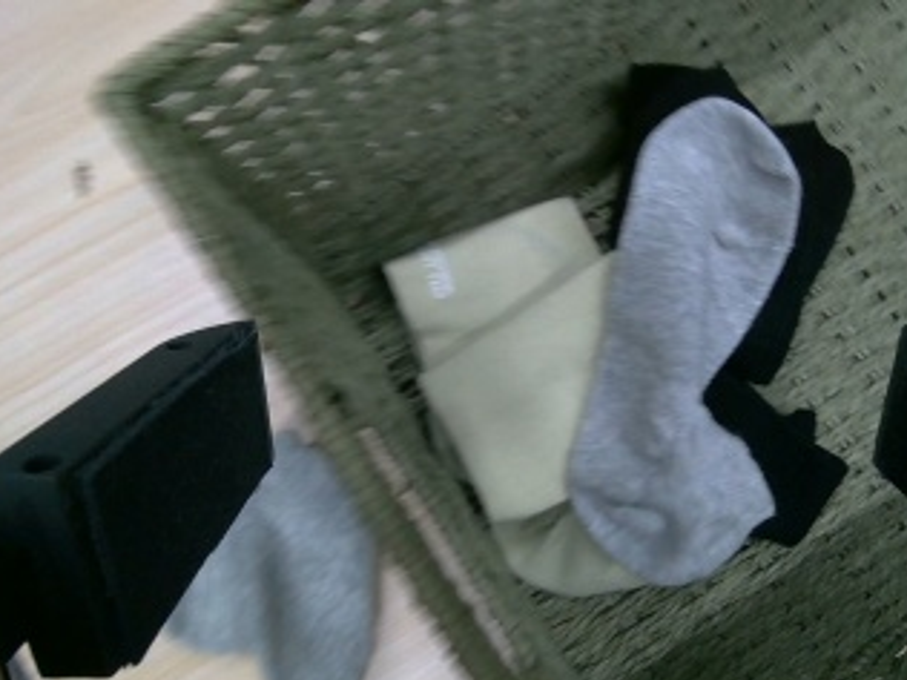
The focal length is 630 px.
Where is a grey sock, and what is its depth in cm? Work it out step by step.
Location: (667, 489)
Edge pixels: (663, 584), (704, 101)
Size in the image = sqrt((704 - 663)**2 + (584 - 101)**2) = 485 px
Real size ~ 15.3 cm
Distance from the camera = focal length * real size / size in the image = 630 * 15.3 / 485 = 19.9 cm
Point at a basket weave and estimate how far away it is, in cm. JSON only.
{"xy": [345, 127], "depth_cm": 19.6}
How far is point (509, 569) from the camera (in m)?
0.221
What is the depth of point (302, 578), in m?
0.224
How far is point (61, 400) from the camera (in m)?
0.244
